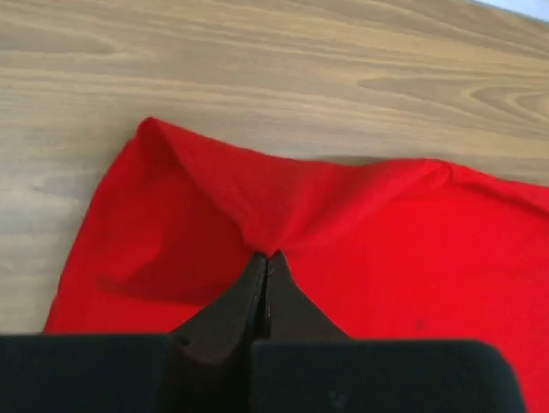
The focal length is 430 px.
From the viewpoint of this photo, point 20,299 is 22 cm away.
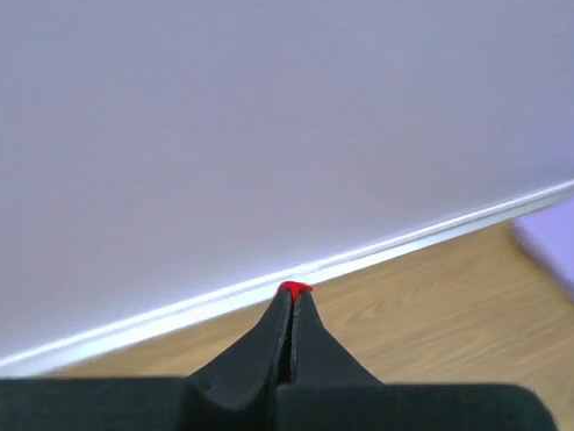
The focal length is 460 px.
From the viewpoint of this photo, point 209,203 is 48 cm away.
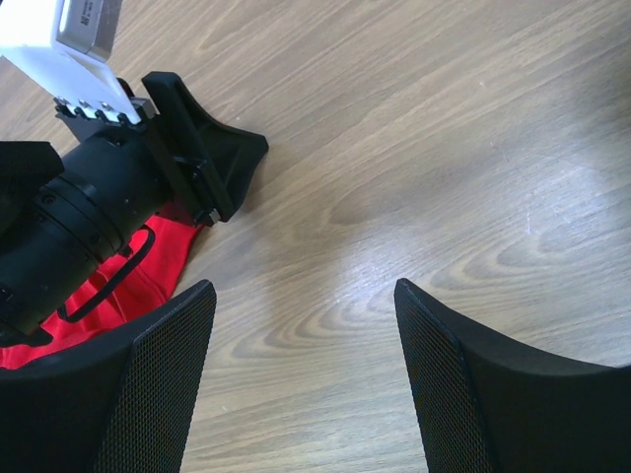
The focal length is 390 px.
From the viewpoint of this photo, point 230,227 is 33 cm away.
